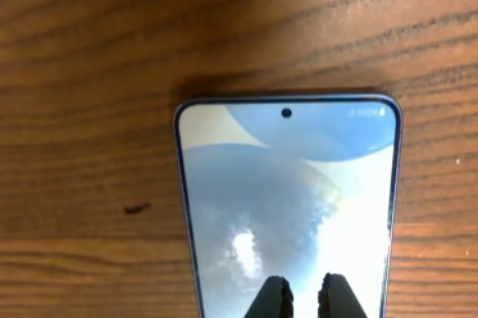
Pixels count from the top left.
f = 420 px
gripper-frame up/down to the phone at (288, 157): up 8 millimetres
